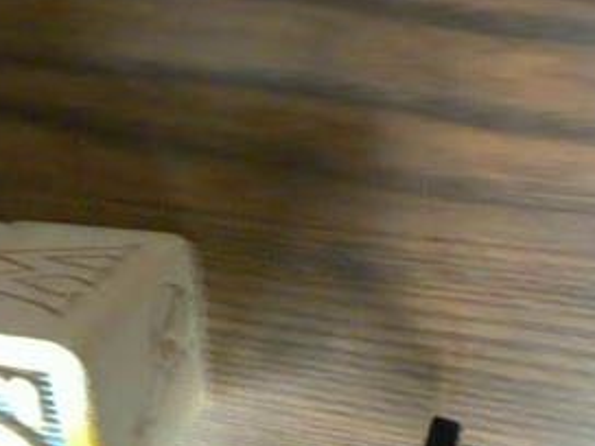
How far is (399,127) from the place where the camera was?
0.09m

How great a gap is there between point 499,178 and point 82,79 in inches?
2.30

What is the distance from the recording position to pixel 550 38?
8.0cm

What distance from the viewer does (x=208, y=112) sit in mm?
97

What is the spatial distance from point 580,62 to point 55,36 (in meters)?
0.07

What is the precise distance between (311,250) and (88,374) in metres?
0.03

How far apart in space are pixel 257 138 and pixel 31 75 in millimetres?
34

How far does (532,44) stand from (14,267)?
0.240ft

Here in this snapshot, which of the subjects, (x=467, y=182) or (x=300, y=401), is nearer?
(x=467, y=182)

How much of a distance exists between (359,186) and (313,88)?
14 mm

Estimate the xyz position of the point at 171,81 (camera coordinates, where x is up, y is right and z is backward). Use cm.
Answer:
(1.9, -1.7, -9.7)

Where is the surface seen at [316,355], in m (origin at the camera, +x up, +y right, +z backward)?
(-0.020, 0.003, -0.107)

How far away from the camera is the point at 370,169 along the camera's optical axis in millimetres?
93

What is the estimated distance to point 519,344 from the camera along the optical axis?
0.315 feet

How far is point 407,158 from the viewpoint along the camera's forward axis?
91 mm

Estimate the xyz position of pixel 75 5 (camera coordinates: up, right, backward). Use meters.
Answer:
(0.029, -0.029, -0.097)

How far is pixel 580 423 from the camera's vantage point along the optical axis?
0.10 meters

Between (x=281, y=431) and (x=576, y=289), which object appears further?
(x=281, y=431)

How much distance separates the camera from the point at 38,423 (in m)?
0.09

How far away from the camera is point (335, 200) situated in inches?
3.78
